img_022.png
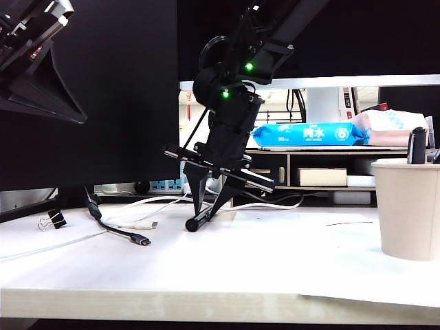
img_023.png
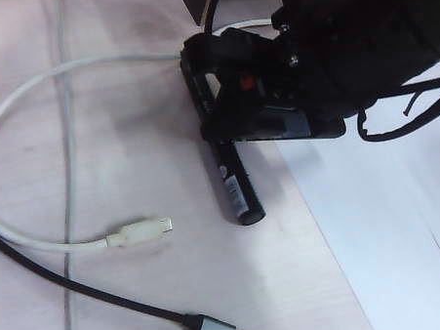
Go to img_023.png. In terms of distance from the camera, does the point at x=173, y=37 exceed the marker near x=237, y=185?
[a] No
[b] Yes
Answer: [b]
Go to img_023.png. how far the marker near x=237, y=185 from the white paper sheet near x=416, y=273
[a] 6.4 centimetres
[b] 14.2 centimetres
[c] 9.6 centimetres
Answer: [b]
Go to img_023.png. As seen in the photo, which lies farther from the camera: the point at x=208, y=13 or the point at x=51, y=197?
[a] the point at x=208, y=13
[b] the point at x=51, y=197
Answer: [a]
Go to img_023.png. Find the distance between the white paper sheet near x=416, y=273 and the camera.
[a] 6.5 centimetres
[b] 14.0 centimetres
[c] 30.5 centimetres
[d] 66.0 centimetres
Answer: [c]
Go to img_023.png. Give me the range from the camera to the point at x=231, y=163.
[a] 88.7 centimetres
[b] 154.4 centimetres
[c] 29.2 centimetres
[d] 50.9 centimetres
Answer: [c]
